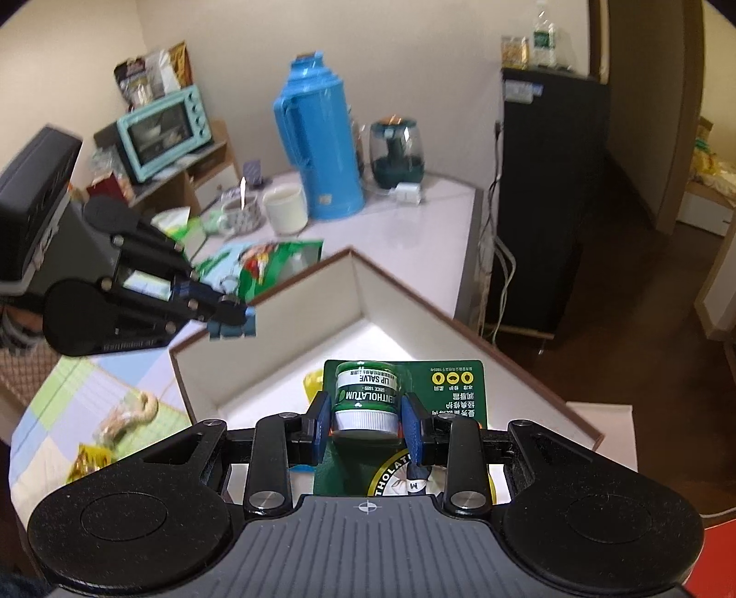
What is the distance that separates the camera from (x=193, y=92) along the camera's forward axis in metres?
1.138

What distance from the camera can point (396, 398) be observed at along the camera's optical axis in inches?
5.49

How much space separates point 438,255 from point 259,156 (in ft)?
3.939

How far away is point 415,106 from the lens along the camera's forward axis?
3.410 feet

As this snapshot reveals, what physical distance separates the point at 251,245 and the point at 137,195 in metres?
0.787

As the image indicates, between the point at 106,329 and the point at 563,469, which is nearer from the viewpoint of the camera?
the point at 563,469

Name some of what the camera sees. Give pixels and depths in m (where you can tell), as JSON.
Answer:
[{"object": "humidifier", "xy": [396, 147], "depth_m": 0.702}, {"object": "yellow packet", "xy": [90, 462], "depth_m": 0.329}, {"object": "black cabinet", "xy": [552, 184], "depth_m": 0.797}, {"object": "green lip salve card", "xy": [405, 382]}, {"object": "blue thermos", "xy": [318, 138], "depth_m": 0.589}, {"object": "wrapped snack", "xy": [129, 414], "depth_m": 0.390}]

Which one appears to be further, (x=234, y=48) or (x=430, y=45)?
(x=234, y=48)

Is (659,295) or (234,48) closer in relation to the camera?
(234,48)

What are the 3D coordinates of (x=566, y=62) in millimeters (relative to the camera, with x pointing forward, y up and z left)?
(682, 767, -594)

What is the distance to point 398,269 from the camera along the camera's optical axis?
56.8 cm

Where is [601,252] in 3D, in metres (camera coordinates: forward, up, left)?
(1.677, 0.393, -1.388)

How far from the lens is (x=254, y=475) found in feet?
0.216

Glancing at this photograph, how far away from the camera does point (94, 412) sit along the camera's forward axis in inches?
16.36

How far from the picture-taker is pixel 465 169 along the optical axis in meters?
1.149

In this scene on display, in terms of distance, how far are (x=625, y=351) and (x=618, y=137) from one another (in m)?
2.491

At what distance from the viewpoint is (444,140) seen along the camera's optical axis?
3.602 ft

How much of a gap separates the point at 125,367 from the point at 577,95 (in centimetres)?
112.9
